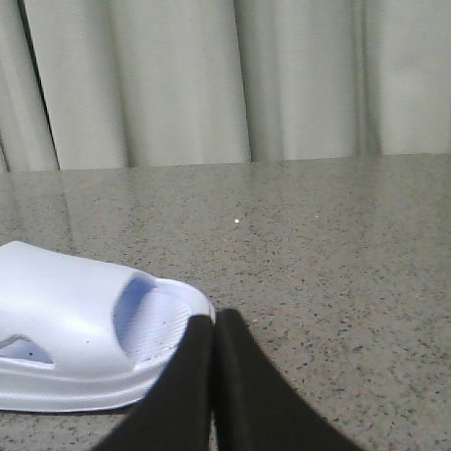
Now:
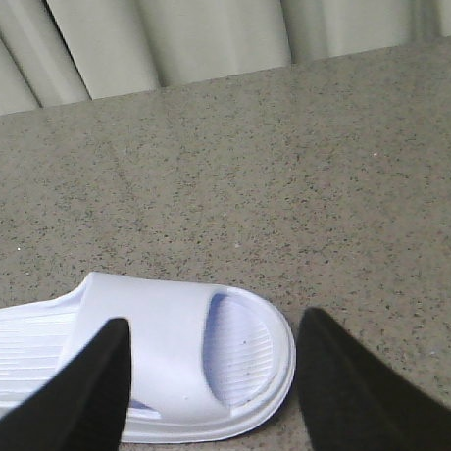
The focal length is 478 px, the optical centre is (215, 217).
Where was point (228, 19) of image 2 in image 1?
[199, 114]
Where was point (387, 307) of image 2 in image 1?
[315, 315]
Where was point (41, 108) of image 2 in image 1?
[9, 172]
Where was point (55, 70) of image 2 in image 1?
[32, 138]
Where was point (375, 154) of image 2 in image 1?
[316, 216]
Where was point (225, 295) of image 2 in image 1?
[153, 286]
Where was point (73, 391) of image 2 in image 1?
on the gripper
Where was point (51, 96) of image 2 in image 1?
[22, 164]
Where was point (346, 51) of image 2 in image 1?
[299, 157]
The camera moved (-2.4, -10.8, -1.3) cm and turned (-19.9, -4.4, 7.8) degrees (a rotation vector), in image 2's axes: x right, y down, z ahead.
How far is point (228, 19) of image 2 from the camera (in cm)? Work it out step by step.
In image 1: (199, 114)
Lens distortion: small
Corrected for the turn = (199, 114) rotated by (19.9, 4.4, -7.8) degrees = (208, -81)
Shift in y = -81 - 19 = -100 px
Pixels from centre = -81 - 217 = -298 px
Depth = (focal length * move down - pixels from centre * move ahead) / shift = (478 * (-10.8) - (-298) * (-1.3)) / (-100) = (-5162.4 - 387.4) / (-100) = -5549.8 / (-100) = 55.5 cm
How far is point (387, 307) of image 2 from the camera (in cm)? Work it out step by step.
In image 1: (315, 315)
Lens distortion: small
Corrected for the turn = (315, 315) rotated by (19.9, 4.4, -7.8) degrees = (355, 131)
Shift in y = 131 - 307 = -176 px
Pixels from centre = 131 - 217 = -86 px
Depth = (focal length * move down - pixels from centre * move ahead) / shift = (478 * (-10.8) - (-86) * (-1.3)) / (-176) = (-5162.4 - 111.8) / (-176) = -5274.2 / (-176) = 30.0 cm
